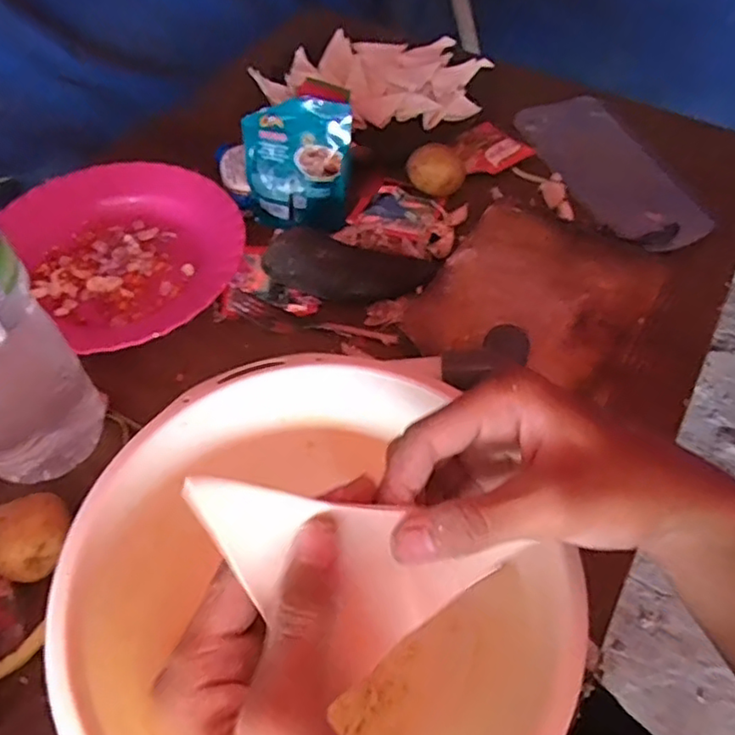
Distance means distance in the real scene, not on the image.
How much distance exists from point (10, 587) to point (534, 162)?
579 millimetres

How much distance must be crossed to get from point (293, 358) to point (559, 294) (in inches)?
10.14

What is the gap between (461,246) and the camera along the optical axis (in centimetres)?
55.5

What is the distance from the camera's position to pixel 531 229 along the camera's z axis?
0.573 meters

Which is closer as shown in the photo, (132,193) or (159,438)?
(159,438)

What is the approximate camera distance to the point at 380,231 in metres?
0.581

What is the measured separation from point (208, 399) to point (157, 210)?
0.293 metres

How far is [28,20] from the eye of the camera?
2.481ft

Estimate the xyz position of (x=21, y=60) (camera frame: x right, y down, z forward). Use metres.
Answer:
(-0.420, -0.372, 0.765)

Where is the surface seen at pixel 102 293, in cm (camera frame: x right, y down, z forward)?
(-22.2, -6.2, 53.0)

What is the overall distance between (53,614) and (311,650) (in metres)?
0.167

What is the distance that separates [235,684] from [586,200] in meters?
0.544

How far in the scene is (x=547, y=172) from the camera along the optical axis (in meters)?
0.641

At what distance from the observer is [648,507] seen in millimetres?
229

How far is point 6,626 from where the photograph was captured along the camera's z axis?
37.2 centimetres

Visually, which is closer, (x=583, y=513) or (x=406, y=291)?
(x=583, y=513)

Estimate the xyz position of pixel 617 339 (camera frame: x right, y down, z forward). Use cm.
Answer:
(20.1, -2.2, 50.6)

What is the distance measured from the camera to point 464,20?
145.1 cm

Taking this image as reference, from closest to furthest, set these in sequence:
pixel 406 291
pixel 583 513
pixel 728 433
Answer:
pixel 583 513 < pixel 406 291 < pixel 728 433

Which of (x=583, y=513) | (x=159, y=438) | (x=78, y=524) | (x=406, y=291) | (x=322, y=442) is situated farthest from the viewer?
(x=406, y=291)

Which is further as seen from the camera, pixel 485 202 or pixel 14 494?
pixel 485 202

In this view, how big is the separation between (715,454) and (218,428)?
129.2cm

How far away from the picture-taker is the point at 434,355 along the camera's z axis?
18.30 inches
